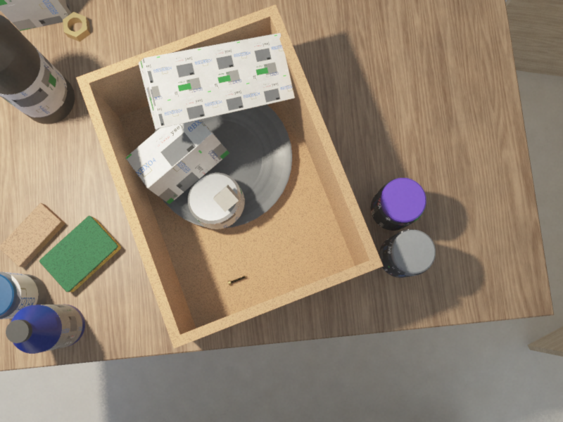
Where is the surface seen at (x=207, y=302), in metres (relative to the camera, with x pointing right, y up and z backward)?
(-0.117, -0.145, -1.018)

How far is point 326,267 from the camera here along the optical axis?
1026 mm

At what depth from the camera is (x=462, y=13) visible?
108.8 centimetres

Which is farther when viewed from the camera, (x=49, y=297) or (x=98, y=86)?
(x=49, y=297)

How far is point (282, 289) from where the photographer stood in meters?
1.021

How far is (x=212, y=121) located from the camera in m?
1.054

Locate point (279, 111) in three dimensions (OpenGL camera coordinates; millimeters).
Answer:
(-4, 166, -1061)

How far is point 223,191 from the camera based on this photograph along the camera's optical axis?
3.098 feet

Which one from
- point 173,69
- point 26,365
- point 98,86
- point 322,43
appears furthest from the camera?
point 322,43

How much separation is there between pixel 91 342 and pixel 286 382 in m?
0.767

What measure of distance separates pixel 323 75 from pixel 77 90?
1.357 feet

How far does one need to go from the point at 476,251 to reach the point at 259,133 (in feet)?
1.321

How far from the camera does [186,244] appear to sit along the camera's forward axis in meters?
1.030

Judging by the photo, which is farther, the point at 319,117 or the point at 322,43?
the point at 322,43

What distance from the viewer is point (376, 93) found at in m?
1.069

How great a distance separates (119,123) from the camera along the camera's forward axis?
1.037 m

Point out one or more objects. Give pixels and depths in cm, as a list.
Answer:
- box [32,235]: 101.0 cm
- cube [226,197]: 94.6 cm

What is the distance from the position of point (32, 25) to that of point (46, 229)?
0.350m
